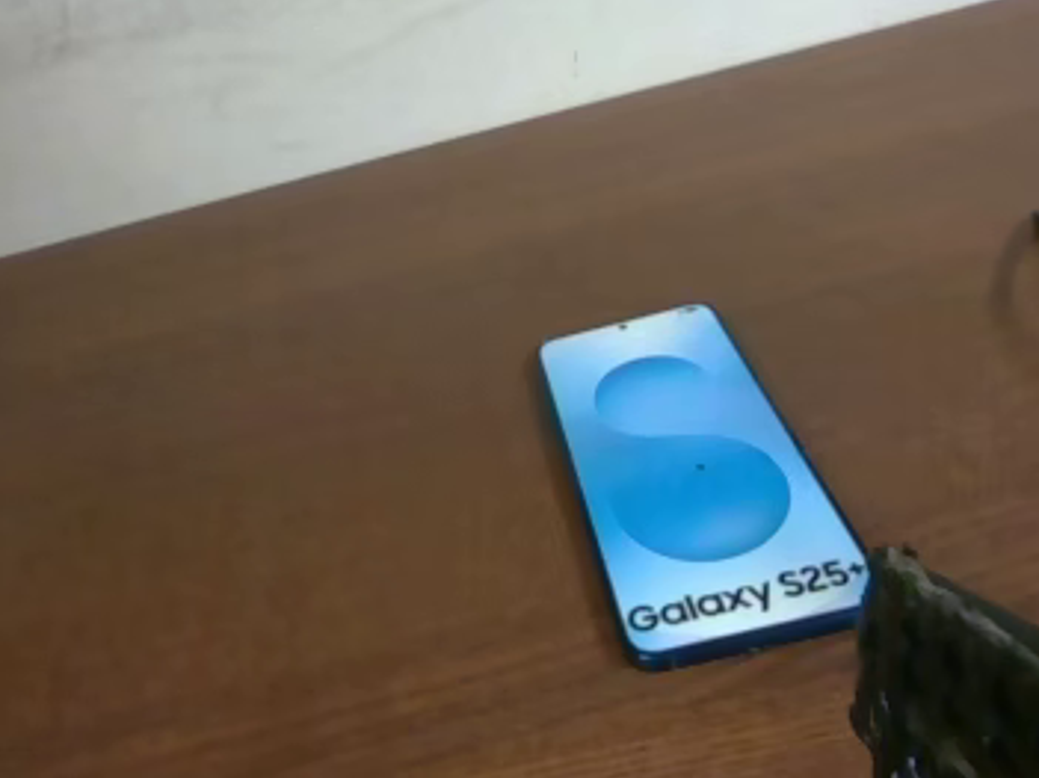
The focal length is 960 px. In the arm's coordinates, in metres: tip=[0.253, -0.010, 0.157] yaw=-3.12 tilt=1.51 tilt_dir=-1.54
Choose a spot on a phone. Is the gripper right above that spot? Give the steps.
Phone: pixel (726, 545)
Spot straight below the gripper: below the image
Error right in the image: about 0.062 m
Error up in the image: about 0.146 m
Image right, in the arm's axes = (cos(yaw), sin(yaw)) = (cos(-3.12), sin(-3.12)) = (-1.000, -0.022)
Image up, in the arm's axes = (-sin(yaw), cos(yaw)) = (0.022, -1.000)
Move = error right * image right + error up * image up = 0.062 * (-1.000, -0.022) + 0.146 * (0.022, -1.000) = (-0.059, -0.147) m
New position = tip + move = (0.253, -0.010) + (-0.059, -0.147) = (0.194, -0.157) m
Distance to move = sqrt((-0.059)^2 + (-0.147)^2) = 0.158 m
Lined up (within 0.02 m)? 0.158 >= 0.02, so no
